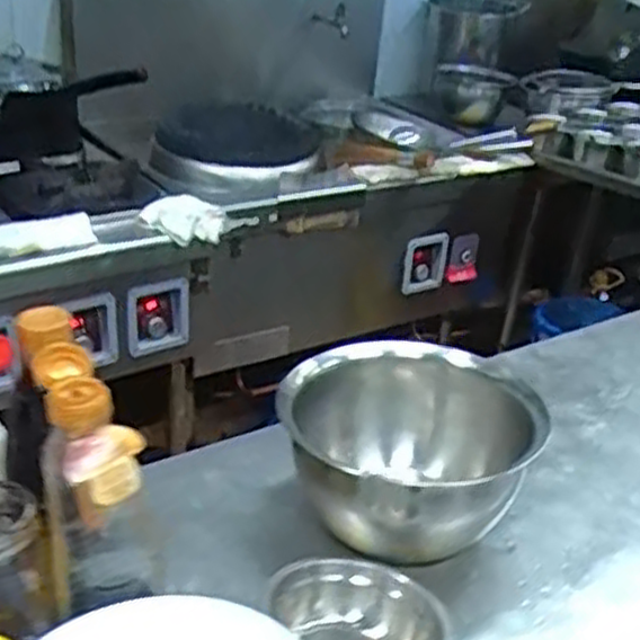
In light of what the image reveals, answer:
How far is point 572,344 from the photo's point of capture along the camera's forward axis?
132.9cm

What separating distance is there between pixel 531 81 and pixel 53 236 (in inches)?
51.96

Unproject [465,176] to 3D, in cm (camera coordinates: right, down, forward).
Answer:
(33.9, -33.3, 203.4)

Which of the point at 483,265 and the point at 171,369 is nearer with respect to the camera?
the point at 171,369

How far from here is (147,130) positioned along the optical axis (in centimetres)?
220.6

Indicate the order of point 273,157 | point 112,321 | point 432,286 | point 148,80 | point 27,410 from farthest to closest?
1. point 273,157
2. point 432,286
3. point 148,80
4. point 112,321
5. point 27,410

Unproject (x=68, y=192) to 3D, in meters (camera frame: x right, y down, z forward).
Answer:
(-0.604, -0.305, 2.103)

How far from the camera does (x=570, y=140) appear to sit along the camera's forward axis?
2056mm

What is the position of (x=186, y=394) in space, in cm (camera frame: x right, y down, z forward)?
(-31.7, 17.9, 205.1)

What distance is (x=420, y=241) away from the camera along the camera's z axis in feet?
6.946

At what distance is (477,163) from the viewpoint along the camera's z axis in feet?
6.649

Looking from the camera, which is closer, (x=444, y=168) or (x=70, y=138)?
(x=444, y=168)

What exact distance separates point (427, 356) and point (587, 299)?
175.4cm

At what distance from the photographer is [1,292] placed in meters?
1.611

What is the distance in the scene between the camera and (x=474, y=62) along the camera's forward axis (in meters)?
2.398

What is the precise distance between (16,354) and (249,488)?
13.42 inches

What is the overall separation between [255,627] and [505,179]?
162.3 centimetres

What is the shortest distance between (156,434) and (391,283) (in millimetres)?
697

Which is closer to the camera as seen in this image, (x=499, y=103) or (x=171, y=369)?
(x=171, y=369)

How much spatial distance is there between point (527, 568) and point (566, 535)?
0.065m

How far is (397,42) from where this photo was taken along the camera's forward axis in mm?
2560

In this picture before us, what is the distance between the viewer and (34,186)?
2.069 meters

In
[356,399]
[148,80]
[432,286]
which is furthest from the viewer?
[432,286]
